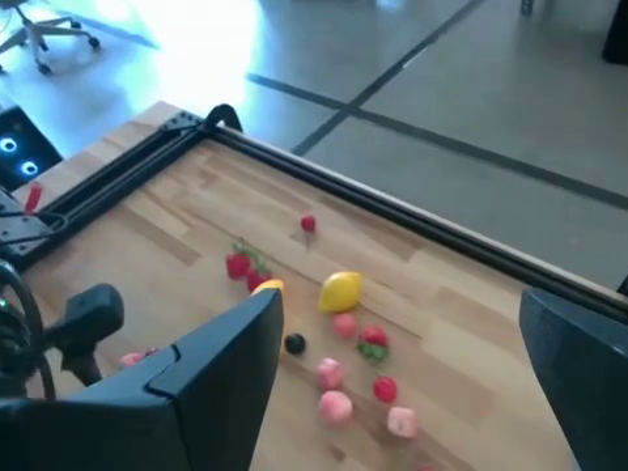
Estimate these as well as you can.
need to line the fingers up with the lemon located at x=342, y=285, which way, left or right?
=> left
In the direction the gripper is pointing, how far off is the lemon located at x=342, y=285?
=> 34.5 centimetres
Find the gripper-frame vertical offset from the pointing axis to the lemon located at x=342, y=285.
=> down 17.4 centimetres
